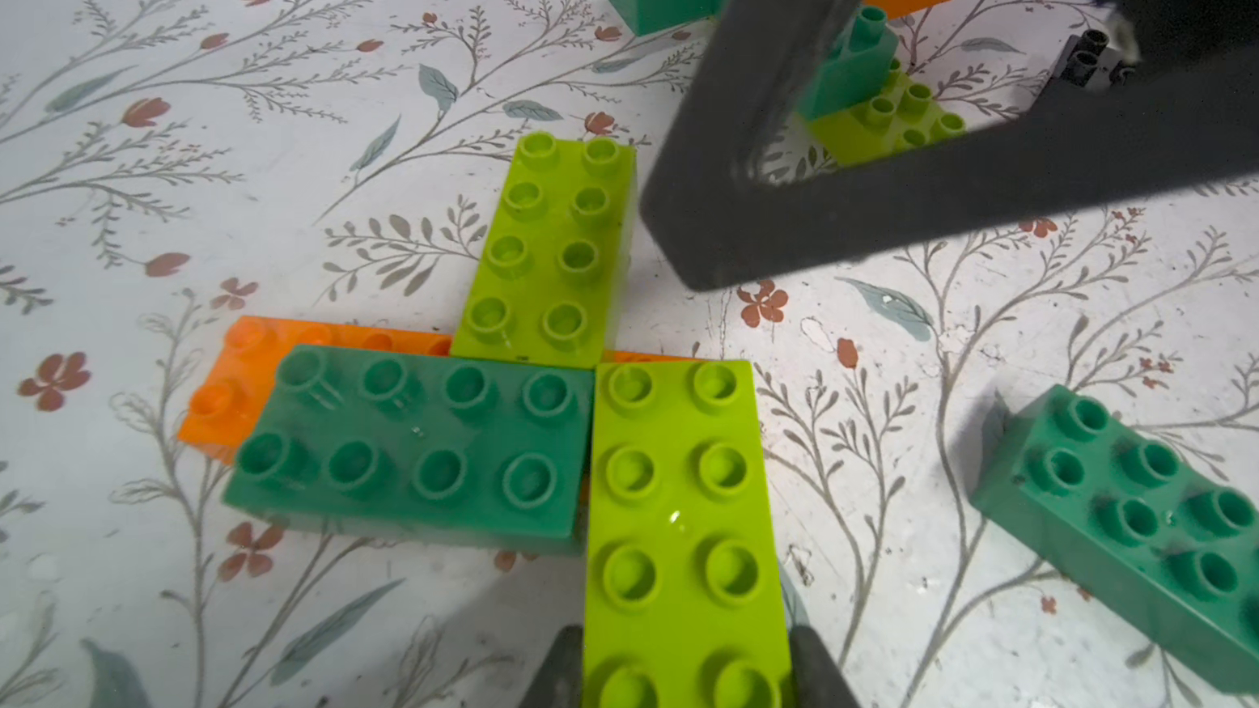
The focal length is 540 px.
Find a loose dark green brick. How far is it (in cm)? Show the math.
Position in the image: (1161, 540)
Edge pixels: (1123, 617), (1210, 480)
Apparent span = sqrt((1210 - 1123)^2 + (617 - 480)^2) = 162 px
Actual span: about 3.6 cm
Distance = focal length * actual span / apparent span = 540 * 3.6 / 162 = 12.0 cm
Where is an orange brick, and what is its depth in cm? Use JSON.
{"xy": [228, 387], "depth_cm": 11.8}
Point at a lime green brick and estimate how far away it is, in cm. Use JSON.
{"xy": [688, 540], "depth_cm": 8.6}
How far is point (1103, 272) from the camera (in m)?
0.171
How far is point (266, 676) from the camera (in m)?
0.116
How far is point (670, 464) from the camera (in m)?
0.093
